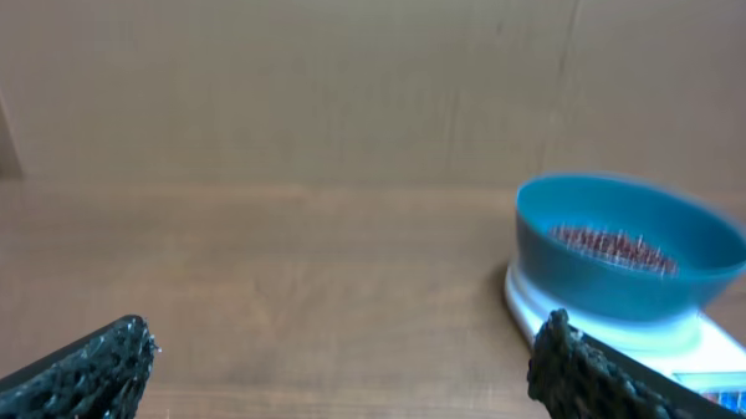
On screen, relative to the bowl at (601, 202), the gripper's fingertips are lower.
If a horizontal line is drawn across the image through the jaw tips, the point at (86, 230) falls above it.
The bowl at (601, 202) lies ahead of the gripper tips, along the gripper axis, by 28.7 centimetres.
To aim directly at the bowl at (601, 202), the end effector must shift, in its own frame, down.
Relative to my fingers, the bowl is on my right.
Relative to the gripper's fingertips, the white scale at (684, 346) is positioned 25.8 centimetres right, 16.6 centimetres down and 15.6 centimetres forward.
